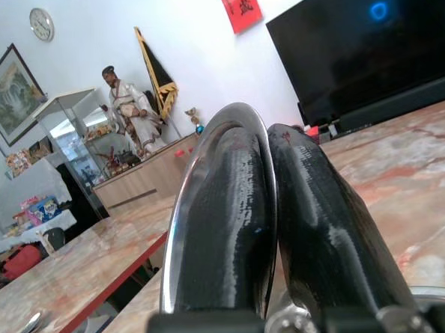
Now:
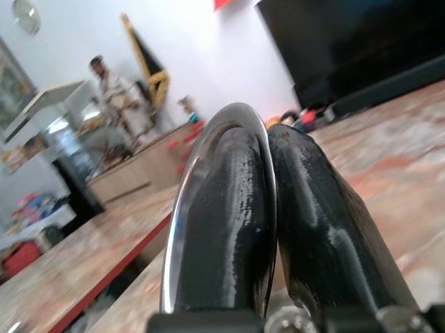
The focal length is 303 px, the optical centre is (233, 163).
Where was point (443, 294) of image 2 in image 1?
out of view
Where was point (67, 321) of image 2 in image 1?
[86, 313]
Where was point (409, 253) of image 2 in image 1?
[416, 244]
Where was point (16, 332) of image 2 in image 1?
[38, 321]
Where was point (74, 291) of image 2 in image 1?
[91, 286]
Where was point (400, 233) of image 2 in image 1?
[408, 228]
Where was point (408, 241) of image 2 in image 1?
[415, 235]
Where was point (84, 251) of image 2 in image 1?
[94, 251]
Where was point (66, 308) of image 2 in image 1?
[85, 301]
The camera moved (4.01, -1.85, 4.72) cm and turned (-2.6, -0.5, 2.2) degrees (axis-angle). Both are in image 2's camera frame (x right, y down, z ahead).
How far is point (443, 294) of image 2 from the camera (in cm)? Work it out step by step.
Same point in image 1: out of view, so can't triangulate
Estimated depth ≈ 22.7 cm
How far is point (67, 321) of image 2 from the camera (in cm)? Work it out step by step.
Same point in image 1: (86, 313)
Lens distortion: small
Corrected for the turn = (86, 313) rotated by (2.6, 0.5, -2.2) degrees = (98, 301)
Parallax in x = 98 − 67 = 31 px
Pixels from centre = 98 − 233 = -135 px
Depth = (focal length × move right − pixels from centre × move ahead) ÷ parallax = (303 × 4.01 − (-135) × 4.72) ÷ 31 = (1215.03 − (-637.2)) ÷ 31 = 1852.23 ÷ 31 = 59.7 cm
